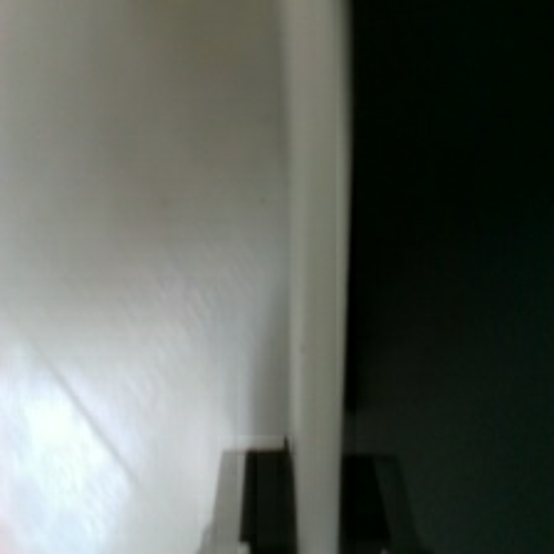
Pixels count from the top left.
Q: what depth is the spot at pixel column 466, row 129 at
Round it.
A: 9cm.
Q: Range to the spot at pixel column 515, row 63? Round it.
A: 8cm.
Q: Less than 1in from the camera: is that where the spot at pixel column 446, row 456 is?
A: No.
